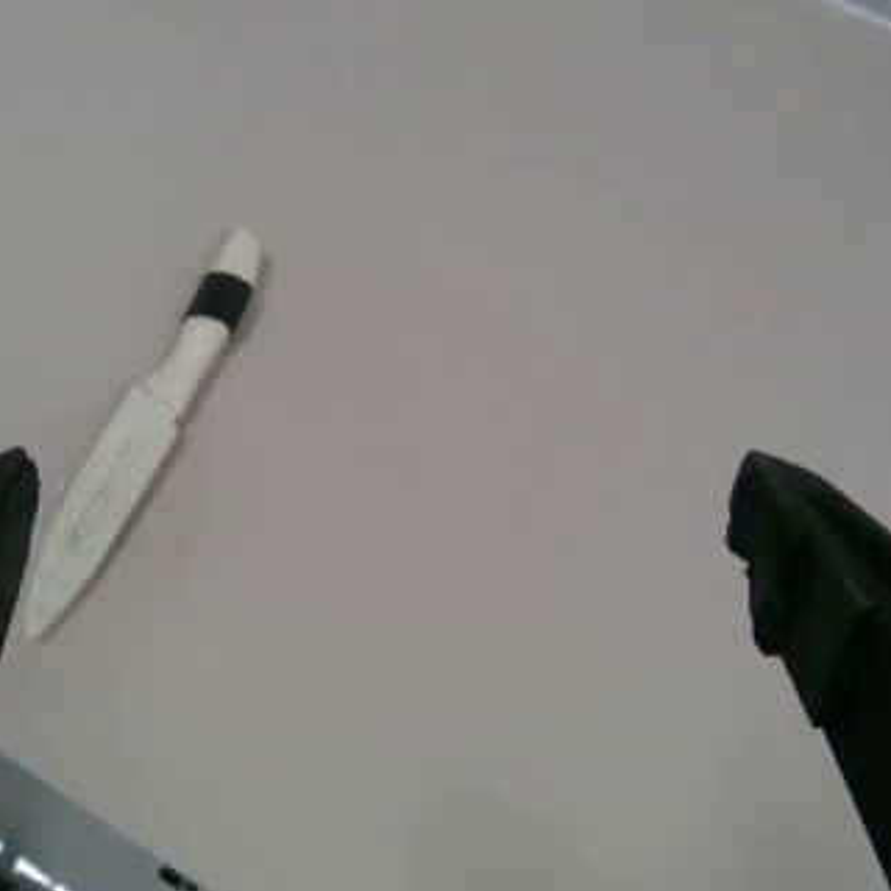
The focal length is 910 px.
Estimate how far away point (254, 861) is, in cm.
31.8
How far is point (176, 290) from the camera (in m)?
0.40
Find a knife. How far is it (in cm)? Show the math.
Position in the image: (146, 444)
Endpoints: (22, 630), (259, 246)
Span in the image = √((259 - 22)² + (630 - 246)²) = 451 px
Real span ≈ 19.0 cm
Depth = focal length × real span / span in the image = 910 × 19.0 / 451 = 38.3 cm
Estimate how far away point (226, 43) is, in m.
0.46
